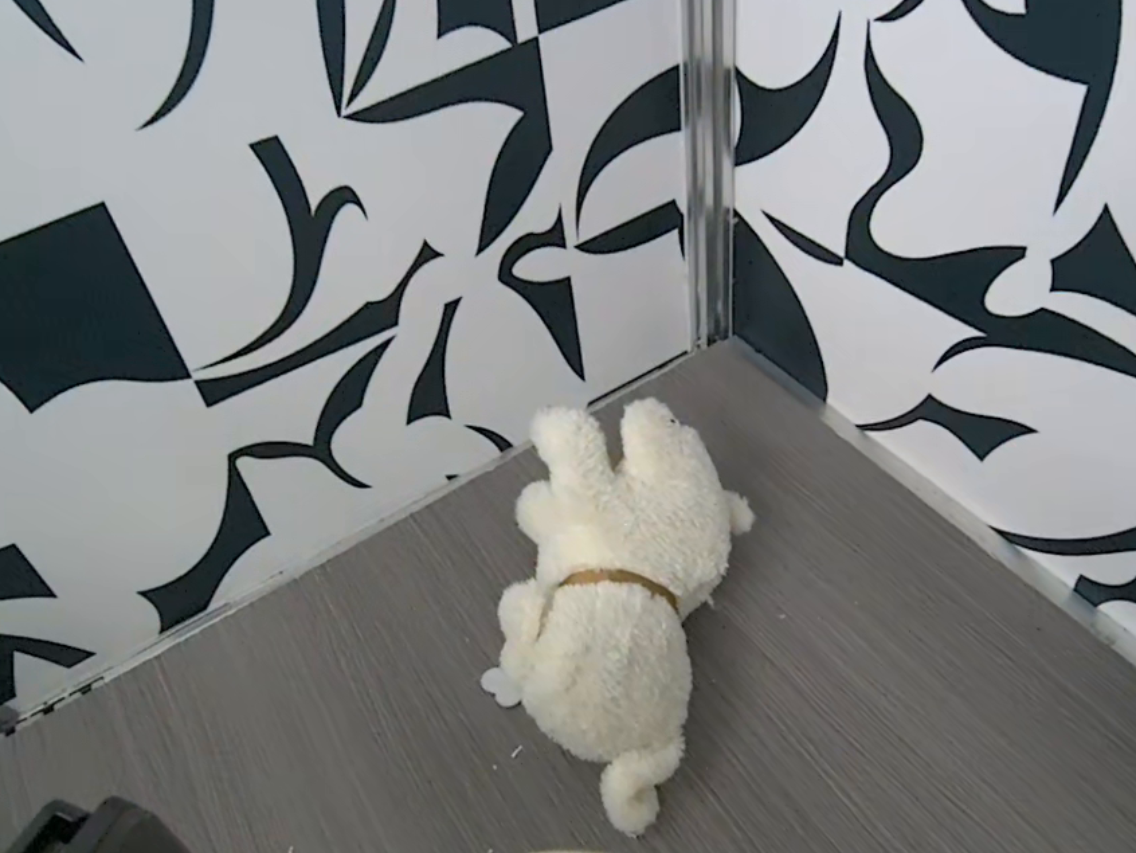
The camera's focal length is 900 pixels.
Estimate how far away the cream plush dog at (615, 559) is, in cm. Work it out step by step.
Actual size: about 23.3 cm
Opposite edges: (560, 744), (662, 405)
Size in pixels = sqrt((662 - 560)^2 + (744 - 405)^2) = 354 px
Depth = focal length * actual size / size in pixels = 900 * 23.3 / 354 = 59.2 cm
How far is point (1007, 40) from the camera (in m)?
0.536
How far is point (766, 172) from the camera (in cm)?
76.7
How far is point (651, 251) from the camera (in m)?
0.847
